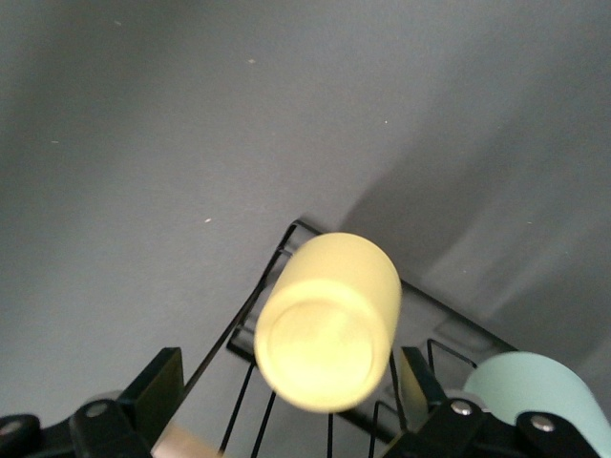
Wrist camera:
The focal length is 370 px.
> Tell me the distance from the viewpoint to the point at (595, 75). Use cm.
24.8 cm
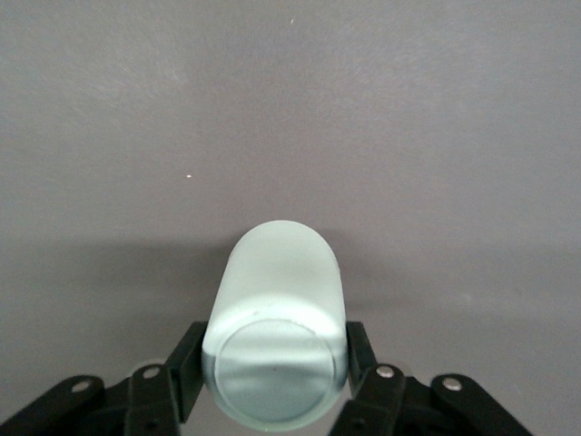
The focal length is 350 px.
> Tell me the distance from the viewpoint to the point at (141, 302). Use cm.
25.7 cm
